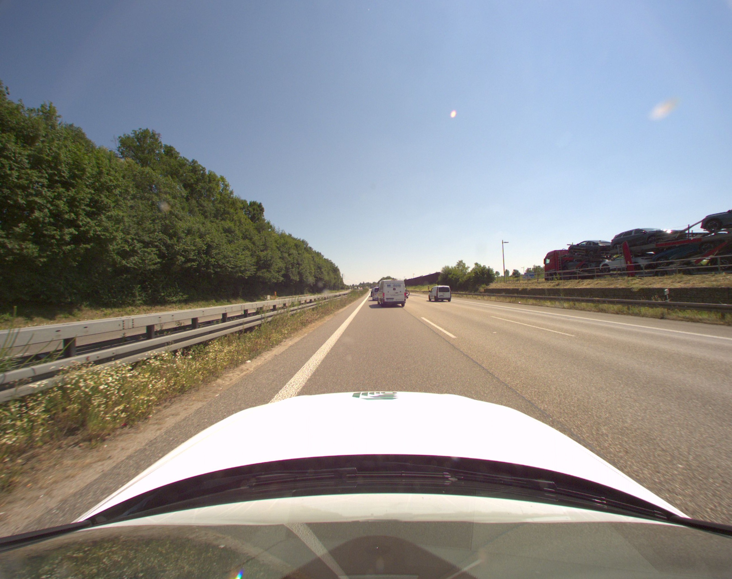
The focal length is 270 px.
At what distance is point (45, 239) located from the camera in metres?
20.3

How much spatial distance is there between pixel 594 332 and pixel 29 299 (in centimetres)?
3495

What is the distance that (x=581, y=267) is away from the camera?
27662 mm

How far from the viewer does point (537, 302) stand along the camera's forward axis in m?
23.0

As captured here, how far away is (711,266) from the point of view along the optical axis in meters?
15.0

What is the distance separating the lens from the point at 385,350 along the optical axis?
6.95 m

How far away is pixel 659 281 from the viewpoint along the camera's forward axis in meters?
16.7

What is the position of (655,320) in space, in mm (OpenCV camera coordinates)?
(12451, 1404, 11975)

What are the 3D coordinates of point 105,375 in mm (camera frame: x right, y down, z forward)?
(-3430, 1112, 3537)

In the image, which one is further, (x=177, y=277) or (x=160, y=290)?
(x=177, y=277)

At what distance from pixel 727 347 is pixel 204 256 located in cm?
4524

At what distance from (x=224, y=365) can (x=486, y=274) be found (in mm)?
45622

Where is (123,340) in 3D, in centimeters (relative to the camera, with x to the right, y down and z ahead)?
(-475, 100, 526)

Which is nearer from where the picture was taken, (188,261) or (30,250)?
(30,250)

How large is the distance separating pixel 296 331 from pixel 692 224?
25.5 meters

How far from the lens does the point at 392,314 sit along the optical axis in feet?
54.8

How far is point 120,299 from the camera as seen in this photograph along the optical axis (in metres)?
28.0

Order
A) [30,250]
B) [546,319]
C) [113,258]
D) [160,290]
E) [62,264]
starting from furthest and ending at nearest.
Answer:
[160,290]
[113,258]
[62,264]
[30,250]
[546,319]

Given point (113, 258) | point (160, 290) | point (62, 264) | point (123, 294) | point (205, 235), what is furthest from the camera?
point (205, 235)

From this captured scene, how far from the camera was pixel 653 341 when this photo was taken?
7.56m

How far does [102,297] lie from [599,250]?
47048mm

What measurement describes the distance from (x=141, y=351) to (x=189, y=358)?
36.5 inches

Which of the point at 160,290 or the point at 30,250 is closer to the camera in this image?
the point at 30,250
